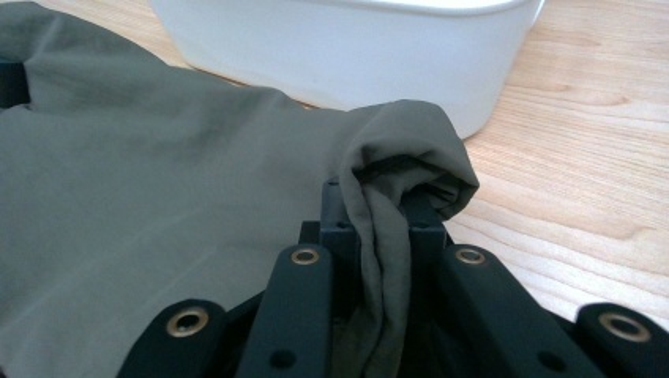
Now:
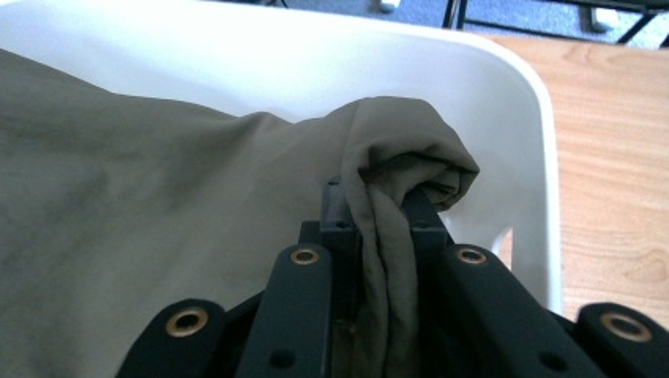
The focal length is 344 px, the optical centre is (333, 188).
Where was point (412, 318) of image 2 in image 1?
on the gripper
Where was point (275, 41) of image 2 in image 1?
out of view
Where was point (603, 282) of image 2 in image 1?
[629, 52]
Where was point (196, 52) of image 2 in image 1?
out of view
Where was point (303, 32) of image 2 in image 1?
out of view
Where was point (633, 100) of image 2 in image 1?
out of view
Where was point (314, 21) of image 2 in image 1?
out of view
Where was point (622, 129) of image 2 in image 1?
out of view
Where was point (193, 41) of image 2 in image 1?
out of view
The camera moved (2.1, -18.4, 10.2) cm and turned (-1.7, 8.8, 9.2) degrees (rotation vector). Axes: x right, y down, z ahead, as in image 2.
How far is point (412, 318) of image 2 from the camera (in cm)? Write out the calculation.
In image 1: it moves with the camera, so can't triangulate
Depth by eye ≈ 7.4 cm
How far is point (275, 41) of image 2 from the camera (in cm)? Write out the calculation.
In image 1: out of view, so can't triangulate
Depth by eye ≈ 15.6 cm
